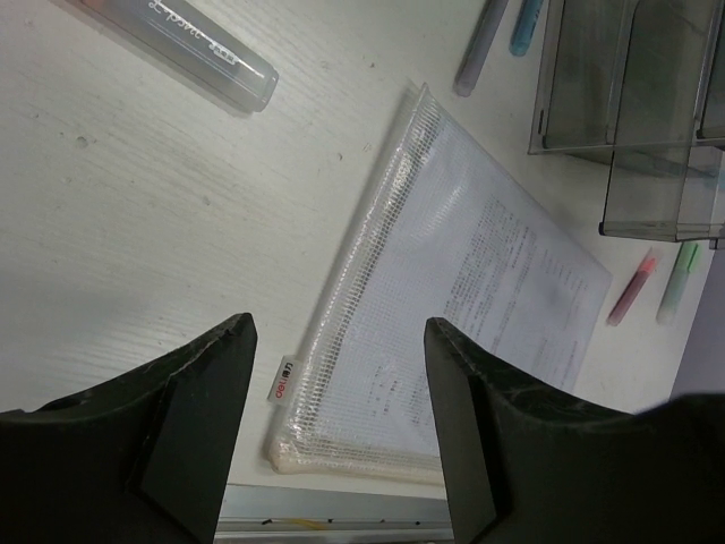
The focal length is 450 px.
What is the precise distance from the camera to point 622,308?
485 mm

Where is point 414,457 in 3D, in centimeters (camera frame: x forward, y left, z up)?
(32.0, -4.3, -13.1)

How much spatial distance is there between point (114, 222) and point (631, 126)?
0.31 m

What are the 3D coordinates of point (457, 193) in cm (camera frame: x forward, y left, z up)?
(30.4, -7.1, 5.7)

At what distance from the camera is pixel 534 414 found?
0.219 feet

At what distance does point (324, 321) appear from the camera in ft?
0.84

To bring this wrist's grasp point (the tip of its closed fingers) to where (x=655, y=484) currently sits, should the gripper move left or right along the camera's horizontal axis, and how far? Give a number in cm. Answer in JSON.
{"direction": "right", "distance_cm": 3.3}

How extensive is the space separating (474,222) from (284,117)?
0.522 ft

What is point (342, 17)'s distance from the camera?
0.768ft

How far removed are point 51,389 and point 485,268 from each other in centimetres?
27.7

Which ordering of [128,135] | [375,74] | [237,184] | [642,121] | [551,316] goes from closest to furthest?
1. [128,135]
2. [237,184]
3. [375,74]
4. [642,121]
5. [551,316]

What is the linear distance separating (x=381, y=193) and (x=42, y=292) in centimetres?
17.6

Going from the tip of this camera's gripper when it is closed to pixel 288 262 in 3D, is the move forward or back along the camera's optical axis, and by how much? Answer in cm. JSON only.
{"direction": "forward", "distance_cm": 8.9}

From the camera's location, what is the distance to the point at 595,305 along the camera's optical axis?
1.480 ft

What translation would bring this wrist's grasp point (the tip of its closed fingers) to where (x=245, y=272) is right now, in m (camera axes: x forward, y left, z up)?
(0.076, 0.050, 0.019)

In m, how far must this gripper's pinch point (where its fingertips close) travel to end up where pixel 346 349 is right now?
0.12

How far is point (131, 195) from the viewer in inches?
7.46

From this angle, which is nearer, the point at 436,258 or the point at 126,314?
the point at 126,314

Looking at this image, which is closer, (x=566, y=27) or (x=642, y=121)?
(x=642, y=121)

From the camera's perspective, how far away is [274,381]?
0.24 meters

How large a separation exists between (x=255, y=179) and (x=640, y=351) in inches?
21.28

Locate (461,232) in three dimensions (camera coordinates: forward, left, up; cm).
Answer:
(31.3, -7.6, 3.1)

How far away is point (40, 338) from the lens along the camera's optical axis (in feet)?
0.58

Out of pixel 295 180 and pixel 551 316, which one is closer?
pixel 295 180

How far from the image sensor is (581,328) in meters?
0.44

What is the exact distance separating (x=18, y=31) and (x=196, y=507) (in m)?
0.17

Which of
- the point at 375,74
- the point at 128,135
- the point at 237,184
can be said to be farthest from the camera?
the point at 375,74
